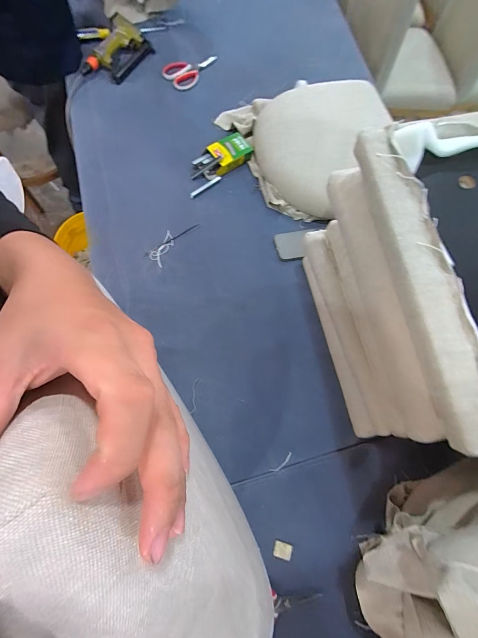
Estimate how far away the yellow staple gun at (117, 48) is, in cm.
89.6
